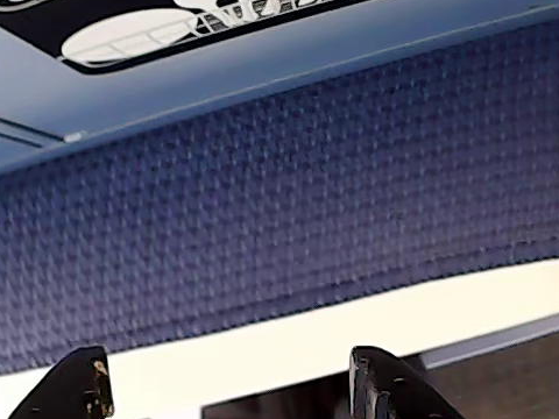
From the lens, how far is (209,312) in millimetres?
312

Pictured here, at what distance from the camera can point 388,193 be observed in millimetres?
302

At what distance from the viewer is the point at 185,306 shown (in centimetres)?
31.2

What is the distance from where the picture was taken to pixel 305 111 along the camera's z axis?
29.8 cm

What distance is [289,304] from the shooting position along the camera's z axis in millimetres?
309

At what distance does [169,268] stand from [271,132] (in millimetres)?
69

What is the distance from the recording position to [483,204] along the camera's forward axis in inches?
11.85

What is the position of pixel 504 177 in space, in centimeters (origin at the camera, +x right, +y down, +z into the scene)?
(8.9, -1.3, 29.9)

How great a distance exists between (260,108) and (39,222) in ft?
0.334

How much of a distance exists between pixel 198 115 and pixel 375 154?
0.234ft

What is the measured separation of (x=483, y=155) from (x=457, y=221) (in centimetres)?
2.8

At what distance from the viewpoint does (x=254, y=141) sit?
0.301 meters

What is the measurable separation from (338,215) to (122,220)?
0.087 meters

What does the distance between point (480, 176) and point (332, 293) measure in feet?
0.246

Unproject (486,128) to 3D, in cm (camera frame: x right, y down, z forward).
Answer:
(8.1, -3.2, 29.6)

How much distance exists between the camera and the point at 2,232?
311mm

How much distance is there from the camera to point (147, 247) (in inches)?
12.17

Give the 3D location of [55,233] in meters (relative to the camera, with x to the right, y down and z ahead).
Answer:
(-0.092, 0.010, 0.310)
